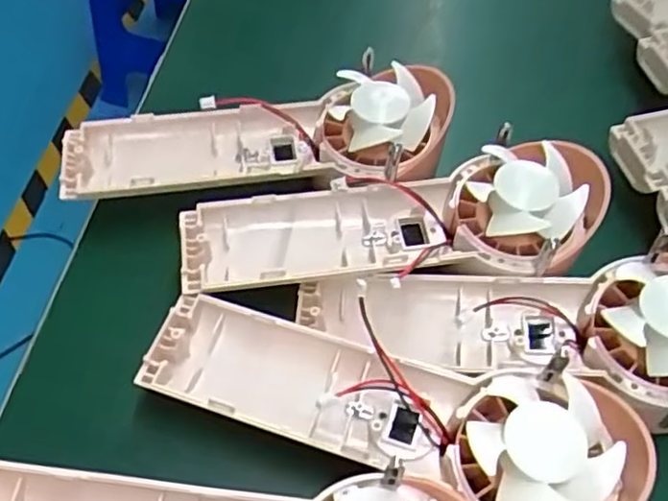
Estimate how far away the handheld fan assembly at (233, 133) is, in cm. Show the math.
Edge pixels: (63, 141), (451, 118)
True size ≈ 17.6 cm
Size in the image = √((451 - 63)² + (141 - 118)²) = 389 px
Focal length ≈ 670 px
Depth = focal length · true size / size in the image = 670 · 17.6 / 389 = 30.3 cm
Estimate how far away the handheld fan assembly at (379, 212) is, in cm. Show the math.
Edge pixels: (178, 228), (608, 204)
True size ≈ 18.1 cm
Size in the image = √((608 - 178)² + (228 - 204)²) = 431 px
Depth = focal length · true size / size in the image = 670 · 18.1 / 431 = 28.1 cm
